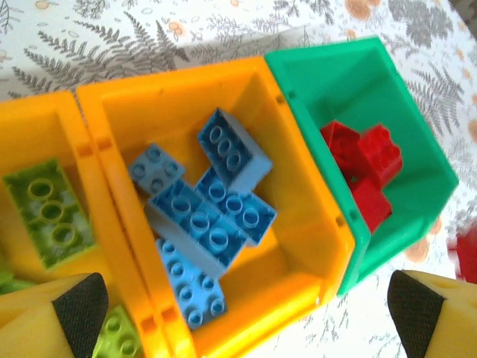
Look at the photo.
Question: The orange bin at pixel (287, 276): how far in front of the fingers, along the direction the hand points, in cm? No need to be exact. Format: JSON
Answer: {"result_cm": 11}

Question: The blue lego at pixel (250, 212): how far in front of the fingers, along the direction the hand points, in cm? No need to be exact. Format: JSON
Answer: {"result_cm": 12}

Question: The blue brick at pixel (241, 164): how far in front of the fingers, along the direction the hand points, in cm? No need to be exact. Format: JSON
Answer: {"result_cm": 11}

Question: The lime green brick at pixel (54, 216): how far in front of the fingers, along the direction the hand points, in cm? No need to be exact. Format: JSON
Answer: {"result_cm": 8}

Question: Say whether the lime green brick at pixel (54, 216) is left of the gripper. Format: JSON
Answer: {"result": true}

